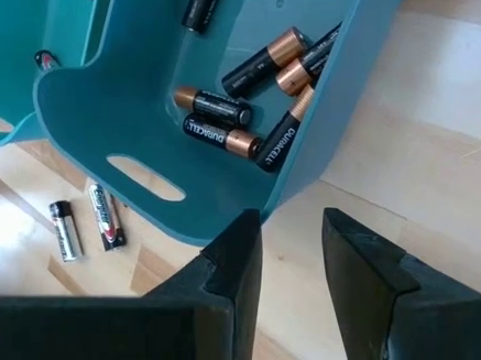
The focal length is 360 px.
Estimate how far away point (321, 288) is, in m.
0.187
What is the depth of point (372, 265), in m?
0.069
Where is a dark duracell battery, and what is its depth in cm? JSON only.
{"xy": [284, 51], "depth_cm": 17.8}
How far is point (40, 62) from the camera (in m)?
0.293
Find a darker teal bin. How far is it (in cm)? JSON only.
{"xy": [110, 116], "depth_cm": 18.9}
